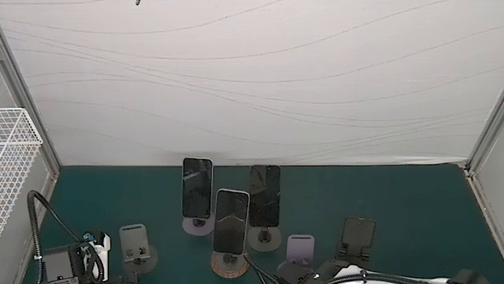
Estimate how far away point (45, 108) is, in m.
1.124
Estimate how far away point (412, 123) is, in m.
1.181
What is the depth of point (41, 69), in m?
1.037
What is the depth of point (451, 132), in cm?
119.9
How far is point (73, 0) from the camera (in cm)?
92.1
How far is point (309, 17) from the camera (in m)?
0.942
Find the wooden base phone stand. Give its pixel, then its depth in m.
(229, 266), 1.037 m
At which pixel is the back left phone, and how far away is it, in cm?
(197, 193), 104.5 cm
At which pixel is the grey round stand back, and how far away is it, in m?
(262, 239), 1.096 m
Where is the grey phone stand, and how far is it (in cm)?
(139, 257), 99.5 cm
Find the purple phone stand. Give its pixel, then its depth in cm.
(299, 246), 95.6 cm
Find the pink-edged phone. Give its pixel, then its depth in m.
(232, 208), 0.944 m
